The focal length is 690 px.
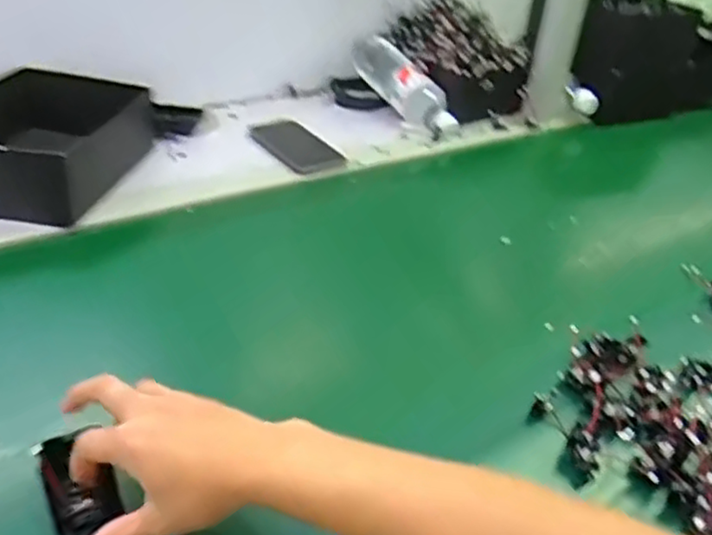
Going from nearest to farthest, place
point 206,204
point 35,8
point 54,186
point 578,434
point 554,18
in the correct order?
point 578,434 → point 54,186 → point 206,204 → point 554,18 → point 35,8

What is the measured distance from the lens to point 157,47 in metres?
1.26

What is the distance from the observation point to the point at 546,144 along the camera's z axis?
3.514 ft

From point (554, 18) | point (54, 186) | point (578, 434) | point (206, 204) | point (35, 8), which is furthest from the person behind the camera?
point (35, 8)

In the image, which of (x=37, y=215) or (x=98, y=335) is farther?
(x=98, y=335)

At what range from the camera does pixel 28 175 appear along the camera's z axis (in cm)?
71.5

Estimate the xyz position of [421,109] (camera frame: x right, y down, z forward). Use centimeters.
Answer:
(10.0, -24.0, 104.6)

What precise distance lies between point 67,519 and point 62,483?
24mm

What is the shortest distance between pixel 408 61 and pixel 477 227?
0.921 ft

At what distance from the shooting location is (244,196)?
0.84m

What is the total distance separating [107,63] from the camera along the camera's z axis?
1292 millimetres

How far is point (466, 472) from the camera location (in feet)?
1.17

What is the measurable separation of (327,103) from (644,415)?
0.75m

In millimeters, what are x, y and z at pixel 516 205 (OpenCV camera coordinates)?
(252, -98, 1084)

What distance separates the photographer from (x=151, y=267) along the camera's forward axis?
83.8cm

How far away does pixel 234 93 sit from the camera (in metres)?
1.29

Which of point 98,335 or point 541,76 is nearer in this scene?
point 98,335

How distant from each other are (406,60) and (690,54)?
20.50 inches

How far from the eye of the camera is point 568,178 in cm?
110.7

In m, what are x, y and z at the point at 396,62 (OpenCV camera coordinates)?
(0.064, -0.324, 1.088)

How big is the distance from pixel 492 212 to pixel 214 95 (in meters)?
0.57

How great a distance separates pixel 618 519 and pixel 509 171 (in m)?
0.80
